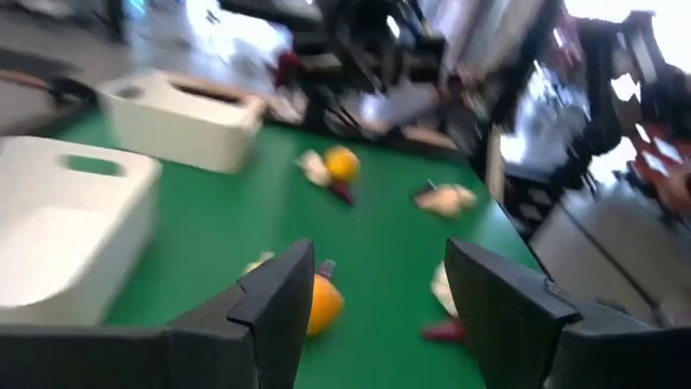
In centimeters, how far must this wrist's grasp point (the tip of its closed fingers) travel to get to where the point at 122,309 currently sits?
29.4

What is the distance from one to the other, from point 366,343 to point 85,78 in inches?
129.90

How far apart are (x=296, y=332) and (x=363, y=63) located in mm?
367

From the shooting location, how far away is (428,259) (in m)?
0.462

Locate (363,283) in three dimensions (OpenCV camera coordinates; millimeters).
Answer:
(17, 97, 398)

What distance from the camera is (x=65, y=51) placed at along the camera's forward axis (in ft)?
9.878

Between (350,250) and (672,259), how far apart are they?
2.654 m

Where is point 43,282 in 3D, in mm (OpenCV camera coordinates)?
(-266, 74, 301)

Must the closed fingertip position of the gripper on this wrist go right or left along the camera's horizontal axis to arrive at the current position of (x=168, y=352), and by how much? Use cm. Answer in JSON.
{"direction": "left", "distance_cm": 2.9}

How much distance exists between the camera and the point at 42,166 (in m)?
0.348

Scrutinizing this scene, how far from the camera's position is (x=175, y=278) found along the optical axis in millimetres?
342

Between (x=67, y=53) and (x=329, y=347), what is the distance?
3843 mm

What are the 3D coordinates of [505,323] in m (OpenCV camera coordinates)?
(0.033, 0.026, 0.073)

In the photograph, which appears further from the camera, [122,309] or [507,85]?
[507,85]

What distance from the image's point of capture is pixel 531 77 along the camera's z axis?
72.5cm

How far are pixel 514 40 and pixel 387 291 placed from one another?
562mm

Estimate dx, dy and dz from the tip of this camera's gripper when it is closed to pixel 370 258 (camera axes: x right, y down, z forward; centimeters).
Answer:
(1.8, 5.7, 32.7)

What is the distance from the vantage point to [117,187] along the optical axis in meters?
0.368

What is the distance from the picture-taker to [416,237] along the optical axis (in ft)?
1.633

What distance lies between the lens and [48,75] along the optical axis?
256.0cm

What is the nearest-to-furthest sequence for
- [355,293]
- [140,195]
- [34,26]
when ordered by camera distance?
1. [140,195]
2. [355,293]
3. [34,26]

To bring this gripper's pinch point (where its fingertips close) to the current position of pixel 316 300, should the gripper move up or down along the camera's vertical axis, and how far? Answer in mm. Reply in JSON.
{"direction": "down", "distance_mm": 69}

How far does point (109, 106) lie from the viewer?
1.513ft

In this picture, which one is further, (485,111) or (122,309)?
(485,111)

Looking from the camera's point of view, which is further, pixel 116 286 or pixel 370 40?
pixel 370 40

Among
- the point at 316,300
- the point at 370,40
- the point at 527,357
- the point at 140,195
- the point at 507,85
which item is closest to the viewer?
the point at 527,357

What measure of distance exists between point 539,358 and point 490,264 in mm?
25
